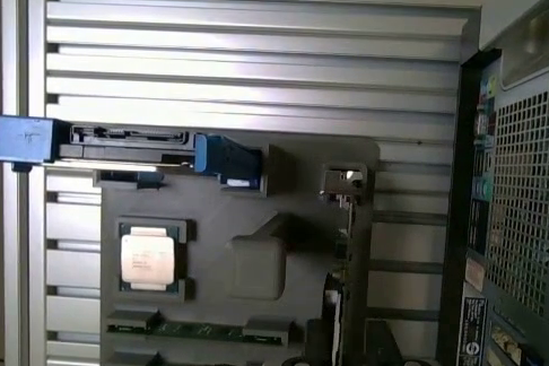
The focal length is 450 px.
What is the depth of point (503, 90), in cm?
27.9
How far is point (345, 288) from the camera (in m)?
0.282
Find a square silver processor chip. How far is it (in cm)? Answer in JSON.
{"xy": [147, 246], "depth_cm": 34.2}
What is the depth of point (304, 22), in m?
0.345
